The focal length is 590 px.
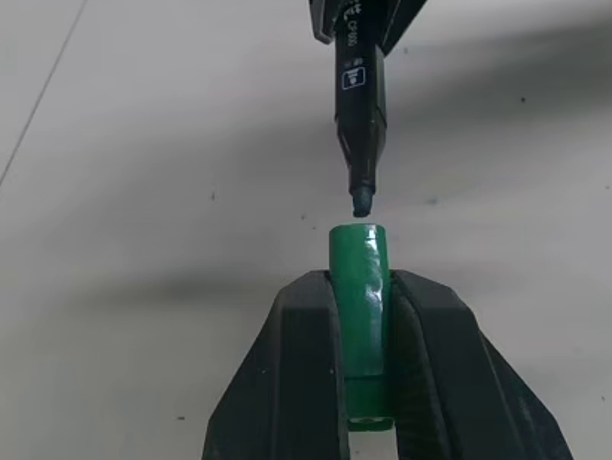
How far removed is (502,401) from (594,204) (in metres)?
0.164

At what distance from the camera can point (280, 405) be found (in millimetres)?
65

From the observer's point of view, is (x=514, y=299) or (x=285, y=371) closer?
(x=285, y=371)

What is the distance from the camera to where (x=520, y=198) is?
0.214m

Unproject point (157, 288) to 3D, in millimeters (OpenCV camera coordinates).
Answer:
(-55, 22, 216)

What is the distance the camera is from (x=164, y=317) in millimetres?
207

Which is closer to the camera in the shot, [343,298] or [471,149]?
[343,298]

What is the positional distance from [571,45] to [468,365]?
23.9 cm

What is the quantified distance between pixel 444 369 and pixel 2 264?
22.3cm

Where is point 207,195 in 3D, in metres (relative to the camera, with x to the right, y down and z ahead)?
(-0.040, -0.014, 0.241)

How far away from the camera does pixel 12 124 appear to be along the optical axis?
0.301 metres

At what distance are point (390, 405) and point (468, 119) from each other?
0.178 metres

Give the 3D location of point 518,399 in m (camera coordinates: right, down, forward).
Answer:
(0.025, 0.020, 0.068)

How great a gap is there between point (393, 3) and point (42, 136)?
217 millimetres

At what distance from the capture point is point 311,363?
0.070 meters

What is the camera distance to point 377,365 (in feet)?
0.295

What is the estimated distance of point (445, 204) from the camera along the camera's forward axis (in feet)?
0.711

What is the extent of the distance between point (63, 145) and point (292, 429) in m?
0.257

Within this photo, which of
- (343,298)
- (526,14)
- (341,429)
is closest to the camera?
(341,429)

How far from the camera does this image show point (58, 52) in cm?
33.8

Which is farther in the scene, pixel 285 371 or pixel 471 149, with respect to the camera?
pixel 471 149

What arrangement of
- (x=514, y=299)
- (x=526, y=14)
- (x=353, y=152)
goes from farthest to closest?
(x=526, y=14) > (x=514, y=299) > (x=353, y=152)

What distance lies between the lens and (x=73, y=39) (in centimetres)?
34.5
